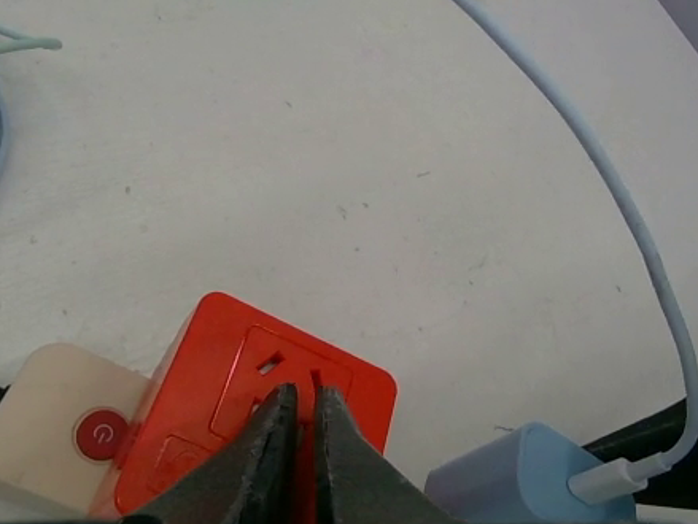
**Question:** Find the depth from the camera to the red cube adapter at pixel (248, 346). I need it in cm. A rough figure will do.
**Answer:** About 15 centimeters.

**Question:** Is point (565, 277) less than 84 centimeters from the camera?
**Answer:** Yes

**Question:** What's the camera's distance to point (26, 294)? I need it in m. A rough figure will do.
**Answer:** About 0.22 meters.

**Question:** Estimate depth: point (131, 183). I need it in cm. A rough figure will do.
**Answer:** 26 centimeters, roughly.

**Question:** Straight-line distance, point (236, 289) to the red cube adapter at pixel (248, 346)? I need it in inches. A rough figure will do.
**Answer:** Around 4 inches.

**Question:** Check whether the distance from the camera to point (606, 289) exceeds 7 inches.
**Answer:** Yes

